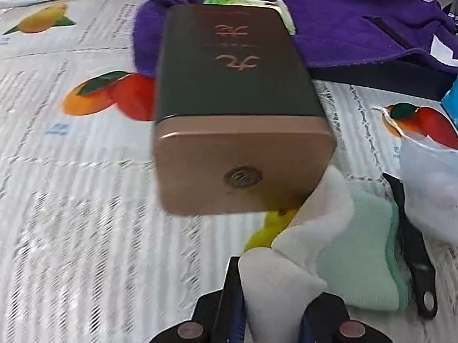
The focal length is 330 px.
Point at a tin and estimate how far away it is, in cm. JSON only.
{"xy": [237, 113], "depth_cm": 13.2}
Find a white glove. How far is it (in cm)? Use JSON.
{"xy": [274, 294], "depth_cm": 8.9}
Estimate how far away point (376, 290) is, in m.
0.16
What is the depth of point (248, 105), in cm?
13.6
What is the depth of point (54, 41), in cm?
23.8
